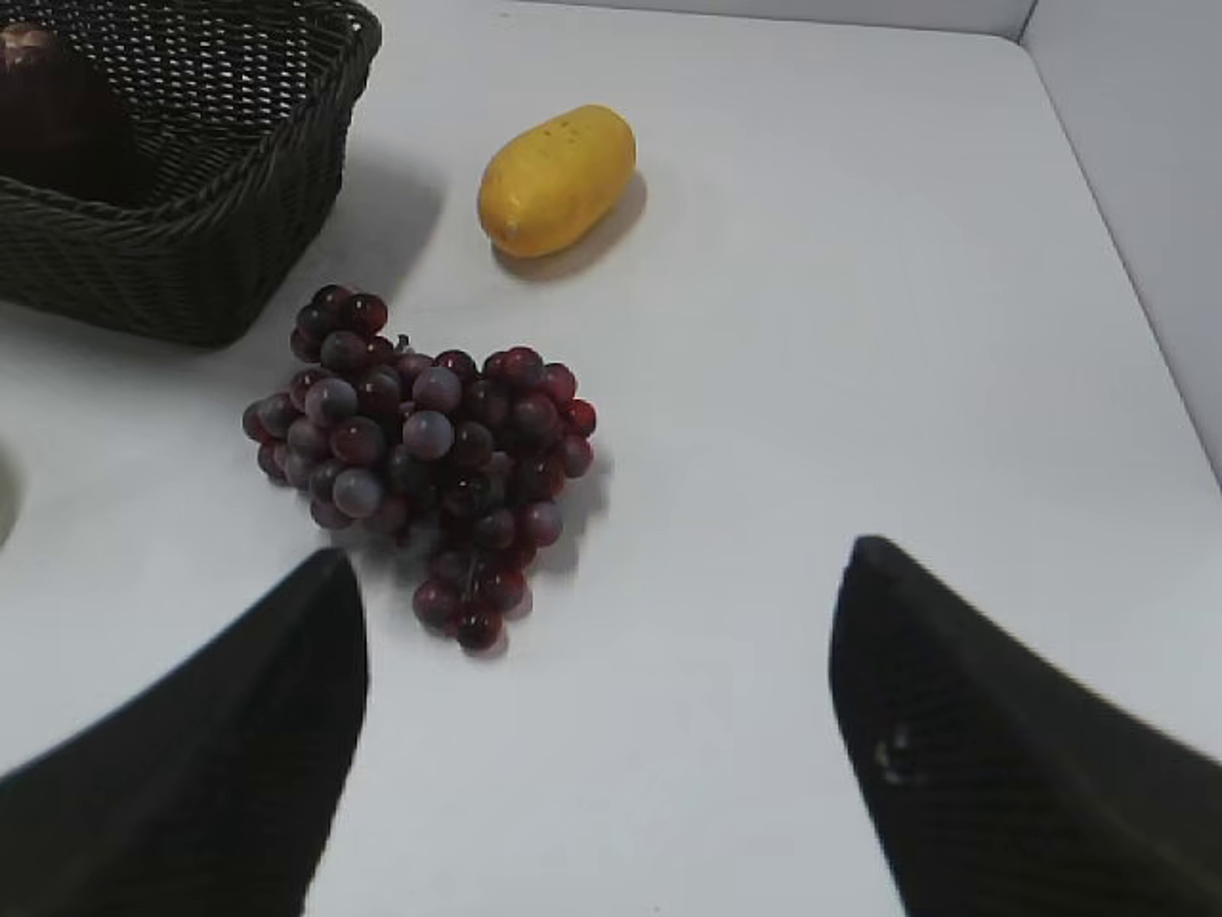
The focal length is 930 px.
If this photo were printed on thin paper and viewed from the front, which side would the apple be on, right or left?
Left.
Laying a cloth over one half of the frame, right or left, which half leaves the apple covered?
Left.
